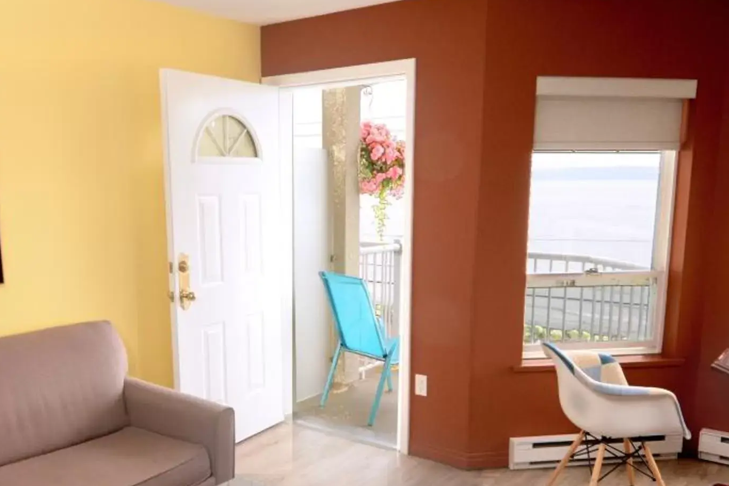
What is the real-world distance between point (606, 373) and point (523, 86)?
137 centimetres

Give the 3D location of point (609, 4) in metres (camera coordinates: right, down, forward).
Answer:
(1.10, -1.06, 3.47)

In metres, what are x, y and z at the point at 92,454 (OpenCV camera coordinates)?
(-1.06, 0.83, 2.68)

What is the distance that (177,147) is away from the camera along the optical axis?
336 centimetres

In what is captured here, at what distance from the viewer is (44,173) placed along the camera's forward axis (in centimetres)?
305

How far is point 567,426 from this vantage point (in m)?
3.64

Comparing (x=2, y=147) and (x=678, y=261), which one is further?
(x=678, y=261)

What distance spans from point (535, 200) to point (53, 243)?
2.27 meters

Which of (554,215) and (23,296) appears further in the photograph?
(554,215)

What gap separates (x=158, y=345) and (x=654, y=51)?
2767mm

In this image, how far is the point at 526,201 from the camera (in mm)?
3513

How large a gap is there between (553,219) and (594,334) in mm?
693

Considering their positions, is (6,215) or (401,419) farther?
(401,419)

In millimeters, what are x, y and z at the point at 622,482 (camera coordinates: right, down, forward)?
(1238, 1167, 3468)

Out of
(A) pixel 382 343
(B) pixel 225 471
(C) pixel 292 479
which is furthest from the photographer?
(A) pixel 382 343

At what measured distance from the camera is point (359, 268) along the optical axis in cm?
501

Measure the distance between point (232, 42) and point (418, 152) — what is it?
1.23m

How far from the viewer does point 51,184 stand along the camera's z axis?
3.08 metres

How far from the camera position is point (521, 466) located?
359 cm

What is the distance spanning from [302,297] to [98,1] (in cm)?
215

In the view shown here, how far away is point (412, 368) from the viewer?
146 inches

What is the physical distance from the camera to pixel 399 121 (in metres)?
5.22

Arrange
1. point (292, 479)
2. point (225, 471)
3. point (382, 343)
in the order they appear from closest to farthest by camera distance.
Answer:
point (225, 471) → point (292, 479) → point (382, 343)
